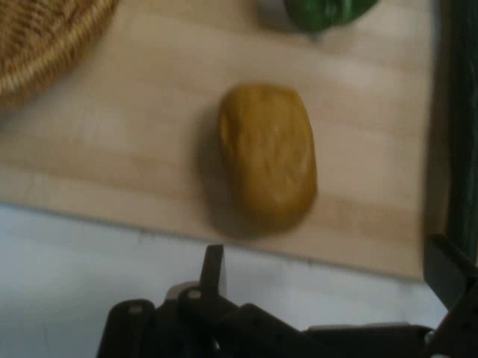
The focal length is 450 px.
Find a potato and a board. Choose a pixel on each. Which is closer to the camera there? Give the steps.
Potato: at (268, 156), depth ≈ 25.7 cm
Board: at (113, 149), depth ≈ 30.2 cm
Depths: 25.7 < 30.2
Closer to the camera: potato
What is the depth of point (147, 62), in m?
0.32
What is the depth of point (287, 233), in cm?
30.0
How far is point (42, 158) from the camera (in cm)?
29.7
